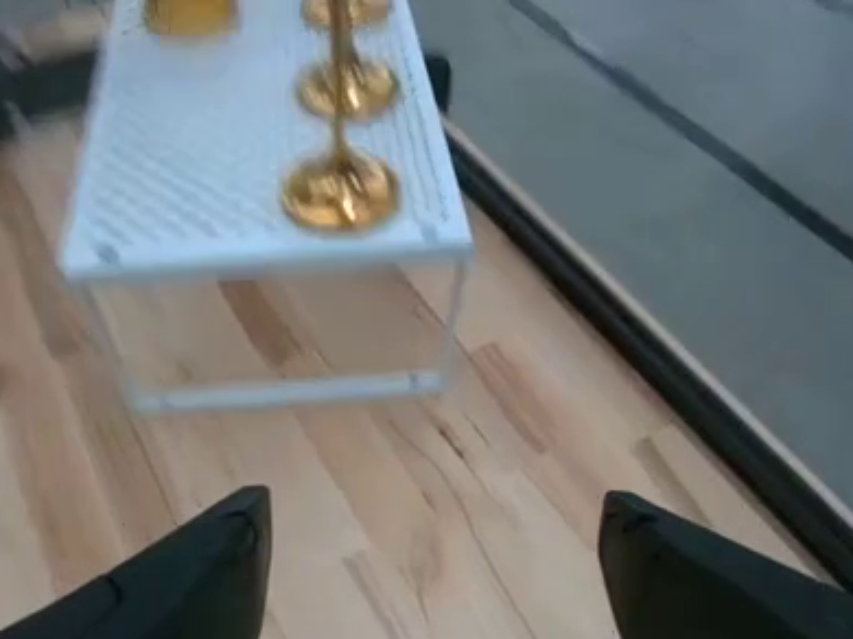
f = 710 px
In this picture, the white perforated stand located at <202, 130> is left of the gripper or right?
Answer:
Should be left.
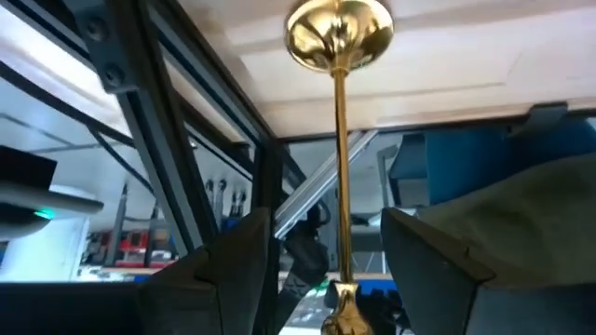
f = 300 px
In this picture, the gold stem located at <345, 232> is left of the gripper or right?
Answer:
Should be right.
